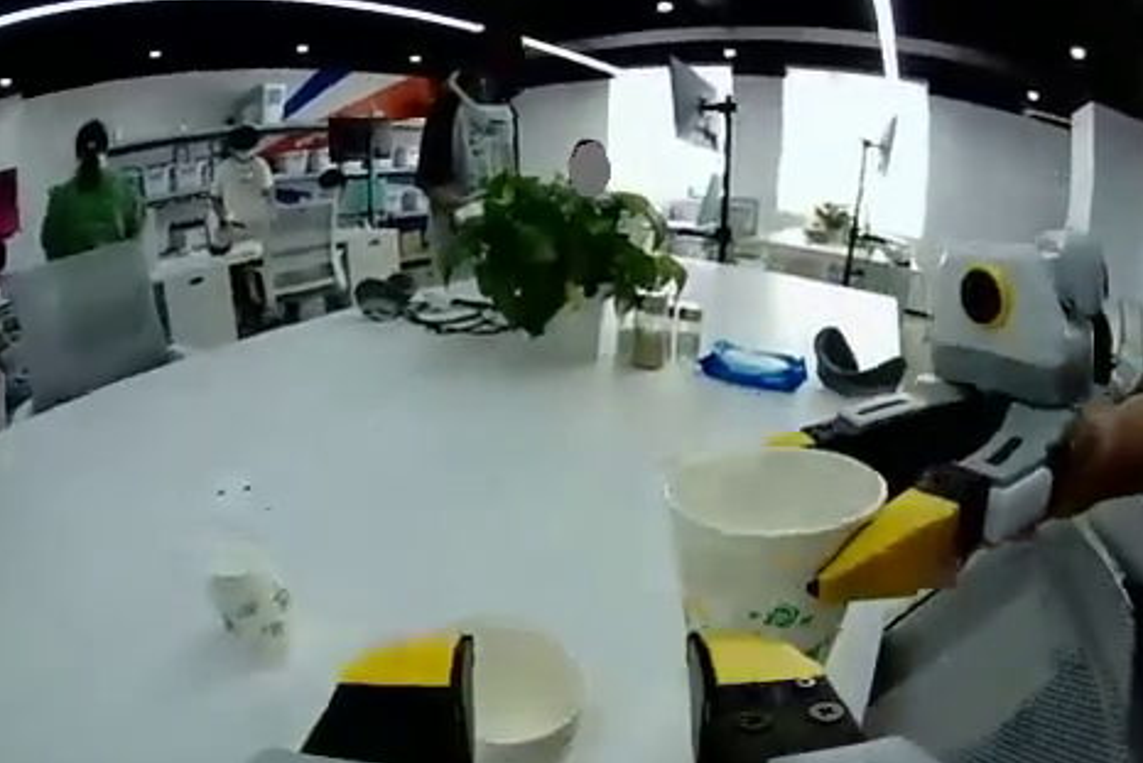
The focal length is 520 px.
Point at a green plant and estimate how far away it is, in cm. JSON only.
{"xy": [545, 246], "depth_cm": 73.5}
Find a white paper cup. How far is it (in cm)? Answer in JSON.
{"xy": [764, 516], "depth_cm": 17.5}
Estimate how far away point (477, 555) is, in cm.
42.1
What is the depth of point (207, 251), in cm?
261.2
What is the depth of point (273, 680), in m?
0.273
